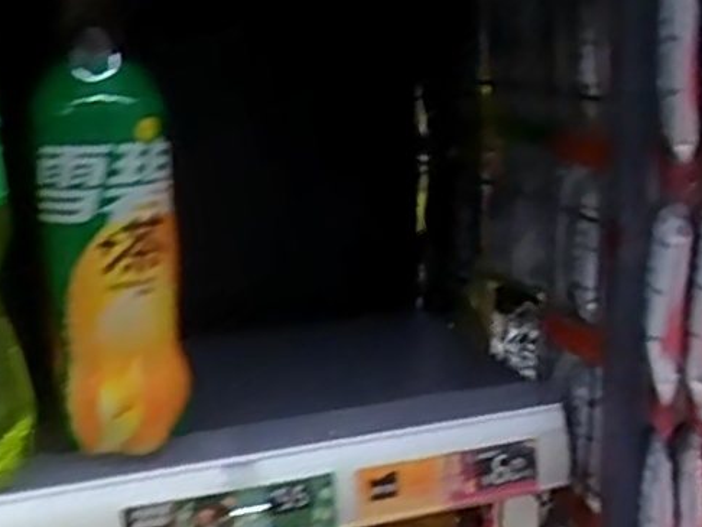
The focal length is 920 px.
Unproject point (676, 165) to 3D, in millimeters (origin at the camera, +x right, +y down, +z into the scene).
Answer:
(150, -45, 418)

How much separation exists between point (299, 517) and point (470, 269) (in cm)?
29.3

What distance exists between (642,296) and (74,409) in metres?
0.278

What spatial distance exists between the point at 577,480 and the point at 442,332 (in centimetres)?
20.3

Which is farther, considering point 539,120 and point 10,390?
point 539,120

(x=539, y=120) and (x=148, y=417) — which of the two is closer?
(x=148, y=417)

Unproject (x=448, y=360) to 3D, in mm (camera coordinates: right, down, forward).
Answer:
(79, 78, 744)

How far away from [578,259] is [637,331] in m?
0.086

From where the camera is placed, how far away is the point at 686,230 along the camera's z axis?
0.424 metres

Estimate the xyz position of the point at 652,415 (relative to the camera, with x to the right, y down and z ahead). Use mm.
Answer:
(151, 76, 459)

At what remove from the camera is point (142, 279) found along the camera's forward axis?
425 millimetres

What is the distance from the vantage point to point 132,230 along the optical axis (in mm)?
418

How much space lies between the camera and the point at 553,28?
536mm

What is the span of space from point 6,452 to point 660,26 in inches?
14.06

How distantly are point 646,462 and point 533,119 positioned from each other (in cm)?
23.4

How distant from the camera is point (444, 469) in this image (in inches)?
18.52

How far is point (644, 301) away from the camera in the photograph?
44.6 centimetres

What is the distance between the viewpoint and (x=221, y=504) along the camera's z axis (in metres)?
0.428

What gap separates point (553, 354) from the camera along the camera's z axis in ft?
1.996

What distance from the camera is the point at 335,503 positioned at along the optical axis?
0.452 metres
